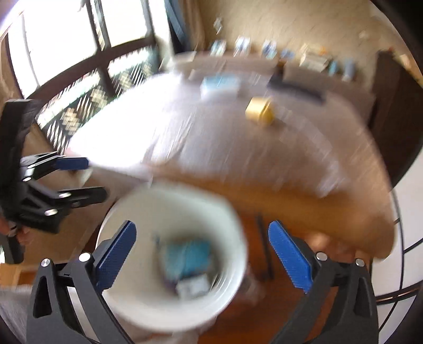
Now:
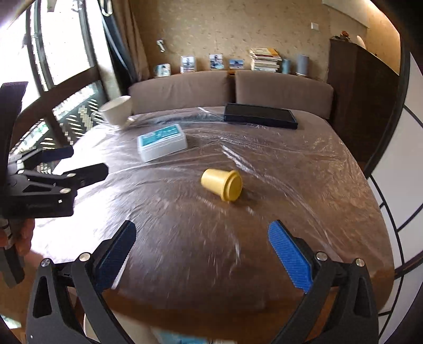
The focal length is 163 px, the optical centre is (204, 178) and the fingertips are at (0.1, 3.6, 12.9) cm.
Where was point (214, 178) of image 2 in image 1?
[255, 108]
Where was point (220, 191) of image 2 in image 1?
[257, 116]
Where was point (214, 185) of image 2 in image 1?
[252, 113]
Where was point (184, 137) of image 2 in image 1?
[236, 91]
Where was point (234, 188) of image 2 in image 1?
[268, 117]
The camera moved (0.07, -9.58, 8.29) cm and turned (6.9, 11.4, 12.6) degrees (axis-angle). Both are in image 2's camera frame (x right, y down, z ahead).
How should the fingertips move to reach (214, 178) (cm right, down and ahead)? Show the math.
In image 1: (255, 108)
Lens distortion: too large to triangulate
Depth by eye ≈ 18.6 cm
Right of the camera = (x - centre x) × depth / focal length = (214 - 204) × 18.6 / 163 = 1.1 cm
Down from the camera = (y - centre y) × depth / focal length = (178 - 178) × 18.6 / 163 = 0.0 cm
From the fingertips = (right, down, depth) - fingertips = (1.1, 0.0, 18.6) - (0.1, 3.6, 12.9) = (1.0, -3.6, 5.7) cm
Between the fingers? no
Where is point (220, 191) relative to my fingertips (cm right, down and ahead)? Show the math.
In image 1: (257, 116)
Lens distortion: too large to triangulate
Depth by eye ≈ 18.1 cm
Right of the camera = (x - centre x) × depth / focal length = (220 - 204) × 18.1 / 163 = 1.8 cm
Down from the camera = (y - centre y) × depth / focal length = (191 - 178) × 18.1 / 163 = 1.4 cm
From the fingertips = (right, down, depth) - fingertips = (1.8, 1.4, 18.1) - (0.1, 3.6, 12.9) = (1.7, -2.2, 5.2) cm
Between the fingers? no
